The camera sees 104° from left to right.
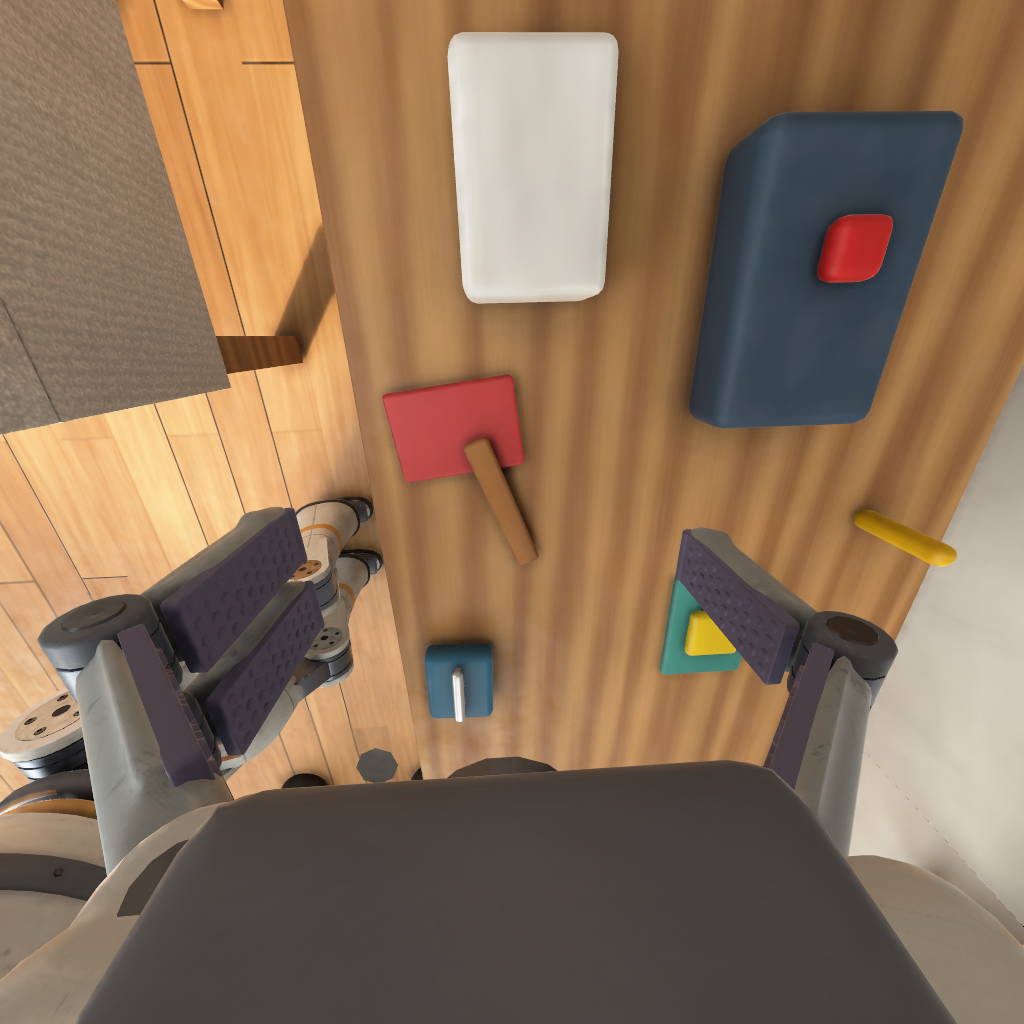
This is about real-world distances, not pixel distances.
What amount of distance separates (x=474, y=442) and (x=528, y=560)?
12.5cm

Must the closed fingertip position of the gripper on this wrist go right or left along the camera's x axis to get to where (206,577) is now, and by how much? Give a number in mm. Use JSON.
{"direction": "left", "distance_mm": 61}

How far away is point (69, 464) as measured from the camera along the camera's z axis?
3.387 feet

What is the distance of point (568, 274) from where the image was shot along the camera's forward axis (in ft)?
0.80

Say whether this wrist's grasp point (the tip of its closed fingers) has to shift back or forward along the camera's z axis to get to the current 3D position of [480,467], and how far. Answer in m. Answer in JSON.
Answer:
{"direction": "forward", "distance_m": 0.198}

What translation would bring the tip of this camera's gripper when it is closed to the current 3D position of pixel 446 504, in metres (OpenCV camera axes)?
(-0.054, -0.023, 0.228)

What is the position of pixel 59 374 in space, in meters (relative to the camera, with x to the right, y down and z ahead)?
(-0.452, -0.137, 0.399)

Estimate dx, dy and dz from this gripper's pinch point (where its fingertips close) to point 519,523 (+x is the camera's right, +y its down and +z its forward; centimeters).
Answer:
(1.1, -0.6, 22.6)

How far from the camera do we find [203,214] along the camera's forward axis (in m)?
0.84

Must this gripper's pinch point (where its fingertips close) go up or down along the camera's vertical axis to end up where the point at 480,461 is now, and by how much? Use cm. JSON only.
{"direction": "up", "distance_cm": 5.8}

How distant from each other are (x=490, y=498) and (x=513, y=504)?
21 millimetres

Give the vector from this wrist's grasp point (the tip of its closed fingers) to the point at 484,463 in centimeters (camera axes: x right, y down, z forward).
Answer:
(-1.8, -5.6, 19.7)

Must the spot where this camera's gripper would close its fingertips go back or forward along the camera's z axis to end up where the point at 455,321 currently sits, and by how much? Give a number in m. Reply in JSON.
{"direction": "forward", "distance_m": 0.168}

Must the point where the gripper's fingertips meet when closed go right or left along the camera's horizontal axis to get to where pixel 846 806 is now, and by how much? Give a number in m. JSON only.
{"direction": "right", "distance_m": 0.053}

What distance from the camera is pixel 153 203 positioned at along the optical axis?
52.2 cm

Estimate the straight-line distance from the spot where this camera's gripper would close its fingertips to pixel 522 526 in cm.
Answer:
22.9

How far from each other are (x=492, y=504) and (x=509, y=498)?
0.052ft

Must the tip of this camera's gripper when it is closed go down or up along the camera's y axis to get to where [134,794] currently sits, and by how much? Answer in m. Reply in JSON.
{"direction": "down", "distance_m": 0.017}

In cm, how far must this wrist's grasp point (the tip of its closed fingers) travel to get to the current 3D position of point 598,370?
24.0

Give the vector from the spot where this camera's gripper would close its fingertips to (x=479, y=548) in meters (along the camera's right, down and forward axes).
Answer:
(-0.026, 0.019, 0.248)
